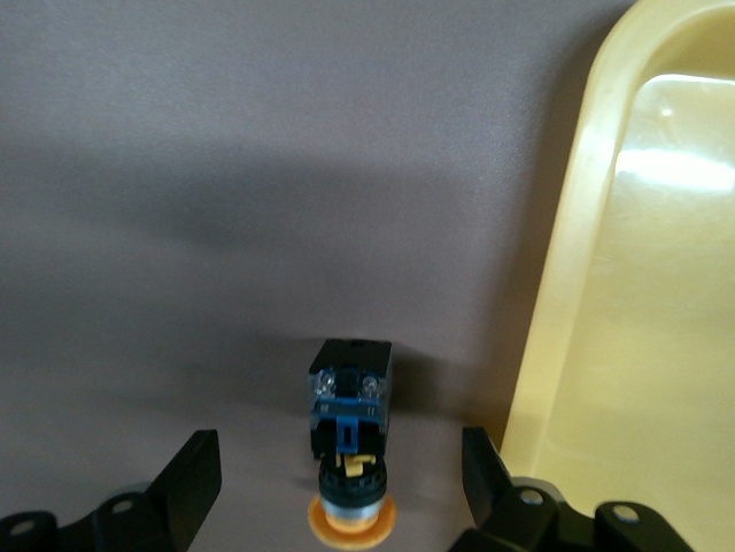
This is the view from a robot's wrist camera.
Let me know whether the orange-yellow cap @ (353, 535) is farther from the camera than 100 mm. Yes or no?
yes
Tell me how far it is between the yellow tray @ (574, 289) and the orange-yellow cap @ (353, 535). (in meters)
approx 0.132 m
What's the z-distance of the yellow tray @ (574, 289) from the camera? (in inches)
Depth: 5.8 in.
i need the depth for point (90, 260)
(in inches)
It's about 7.9 in away.
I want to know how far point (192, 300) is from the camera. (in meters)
Depth: 0.200 m.
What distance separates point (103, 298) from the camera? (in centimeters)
Somewhere near 20.5 cm.
